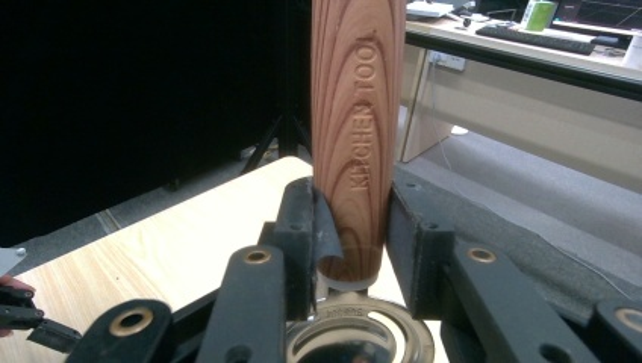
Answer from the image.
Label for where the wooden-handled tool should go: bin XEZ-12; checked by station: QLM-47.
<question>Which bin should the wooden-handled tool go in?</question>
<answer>The wooden-handled tool should go in bin XEZ-12.</answer>
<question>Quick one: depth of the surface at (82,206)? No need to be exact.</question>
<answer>1.2 m.</answer>
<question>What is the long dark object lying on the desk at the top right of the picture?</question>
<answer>It is a computer keyboard.</answer>
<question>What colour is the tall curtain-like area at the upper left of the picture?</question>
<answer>Black</answer>
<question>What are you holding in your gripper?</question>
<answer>A brown wood-grain handle</answer>
